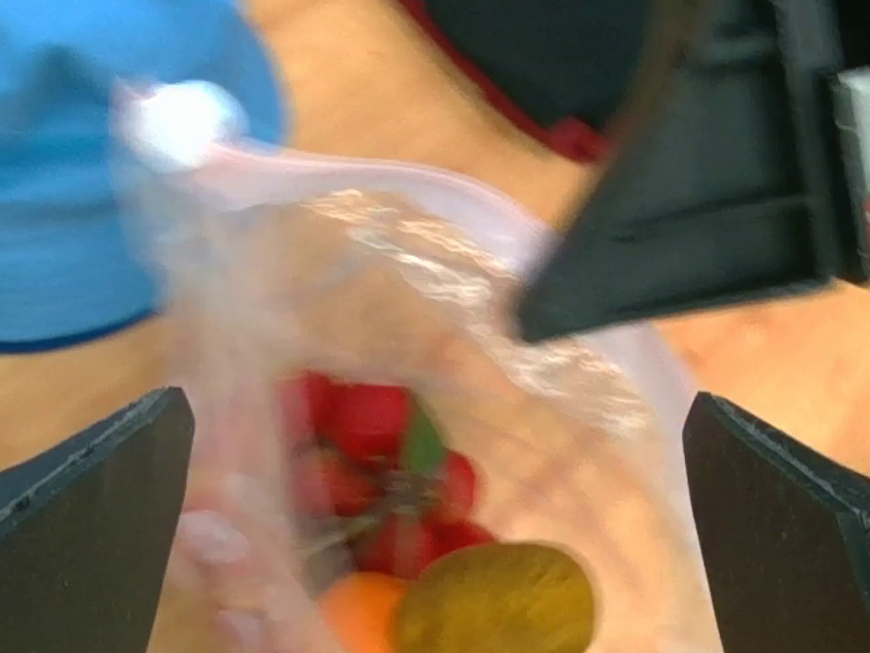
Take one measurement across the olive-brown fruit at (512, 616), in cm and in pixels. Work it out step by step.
Physical size: about 6.8 cm
Edge pixels: (392, 648), (596, 594)
Size in the image = sqrt((596 - 392)^2 + (648 - 594)^2) = 211 px
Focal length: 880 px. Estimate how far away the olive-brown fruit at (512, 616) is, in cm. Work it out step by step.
Distance = focal length * physical size / size in the image = 880 * 6.8 / 211 = 28.4 cm
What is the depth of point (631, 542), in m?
0.496
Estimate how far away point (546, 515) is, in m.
0.489
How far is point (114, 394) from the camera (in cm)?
44.1
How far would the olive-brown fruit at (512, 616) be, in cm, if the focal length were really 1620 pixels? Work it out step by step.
Distance = focal length * physical size / size in the image = 1620 * 6.8 / 211 = 52.2 cm
